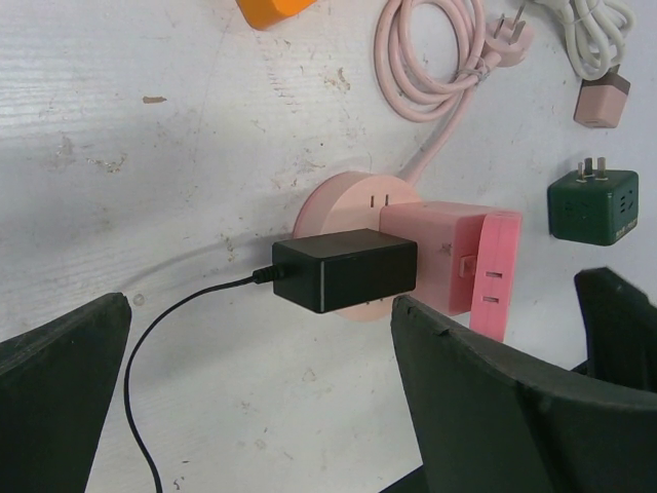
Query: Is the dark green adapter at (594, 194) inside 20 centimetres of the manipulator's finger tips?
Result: No.
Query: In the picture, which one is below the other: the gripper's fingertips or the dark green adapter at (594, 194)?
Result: The gripper's fingertips.
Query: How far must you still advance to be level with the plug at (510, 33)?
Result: Around 25.8 centimetres.
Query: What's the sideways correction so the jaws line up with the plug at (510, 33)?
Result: Right 18.1 centimetres.
